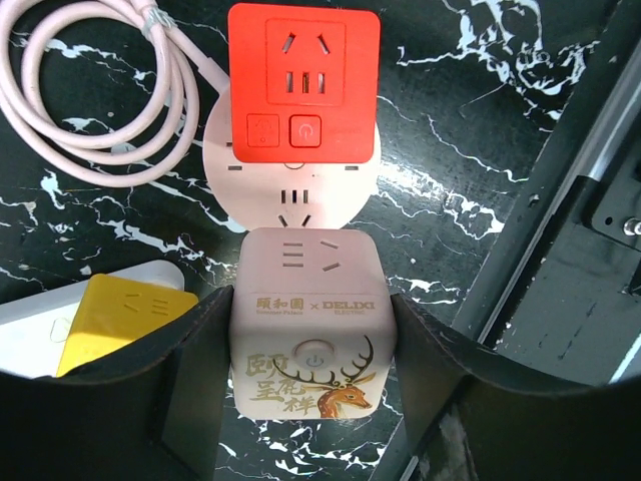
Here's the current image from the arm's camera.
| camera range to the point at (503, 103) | 258 millimeters |
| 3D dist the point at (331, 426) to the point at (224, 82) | 260 millimeters |
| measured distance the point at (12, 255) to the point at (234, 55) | 199 millimeters |
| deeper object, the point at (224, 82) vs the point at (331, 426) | The point at (331, 426) |
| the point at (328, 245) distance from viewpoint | 152 millimeters |
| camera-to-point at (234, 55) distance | 148 millimeters |
